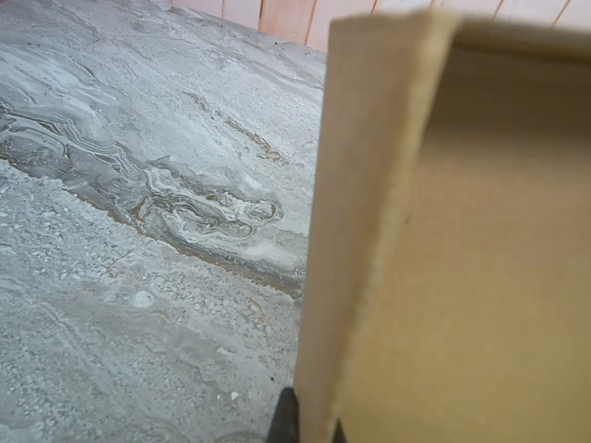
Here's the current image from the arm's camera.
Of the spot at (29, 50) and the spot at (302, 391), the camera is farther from the spot at (29, 50).
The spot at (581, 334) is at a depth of thirteen centimetres.
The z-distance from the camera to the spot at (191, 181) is twenty-six centimetres.
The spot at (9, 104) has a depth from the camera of twenty-six centimetres.
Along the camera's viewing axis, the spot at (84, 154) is twenty-five centimetres out.
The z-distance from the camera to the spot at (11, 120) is twenty-five centimetres.
